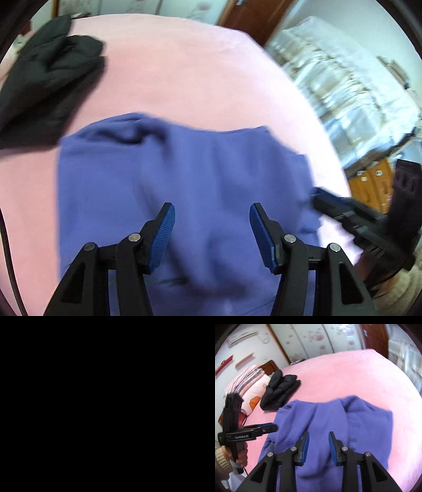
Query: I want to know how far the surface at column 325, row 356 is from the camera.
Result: About 0.995 m.
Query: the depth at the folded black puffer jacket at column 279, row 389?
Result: About 0.421 m.
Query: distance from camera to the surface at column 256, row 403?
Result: About 0.755 m.
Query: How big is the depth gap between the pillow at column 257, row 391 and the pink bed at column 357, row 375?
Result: About 0.346 m.
